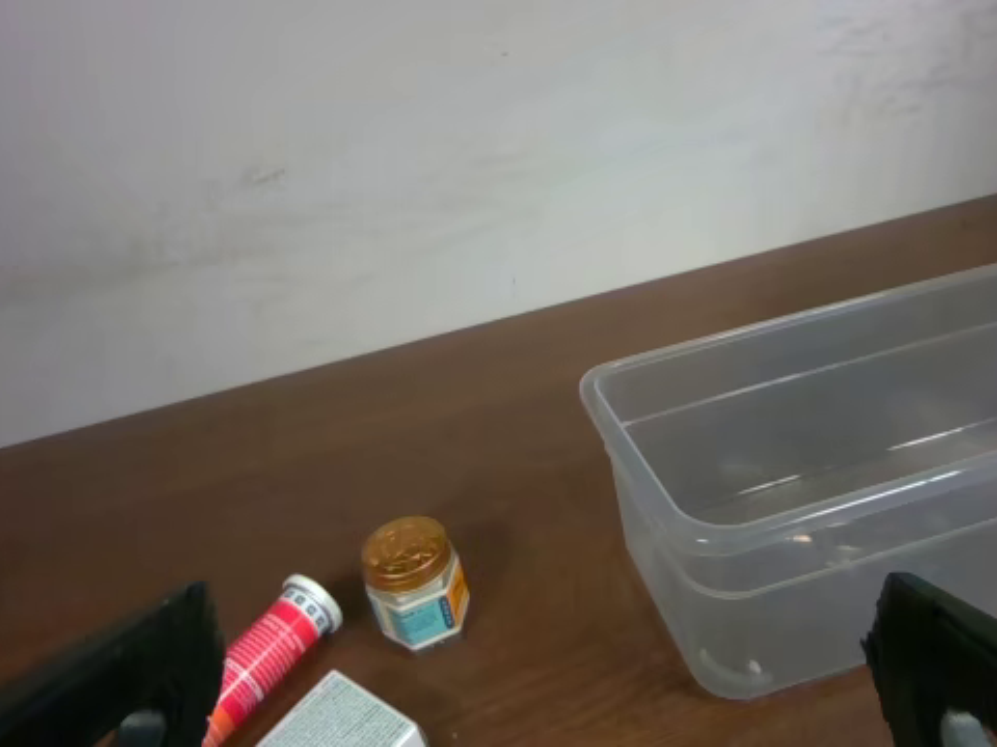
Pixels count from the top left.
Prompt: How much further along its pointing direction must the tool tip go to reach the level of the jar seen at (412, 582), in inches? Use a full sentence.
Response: Along where the gripper points, the separation between its tips and the jar seen at (412, 582) is 6.0 in.

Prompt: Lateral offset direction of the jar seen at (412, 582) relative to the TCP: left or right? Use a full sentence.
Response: With the gripper as reference, the jar seen at (412, 582) sits to the left.

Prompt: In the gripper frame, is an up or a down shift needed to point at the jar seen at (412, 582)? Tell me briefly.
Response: You'd move down.

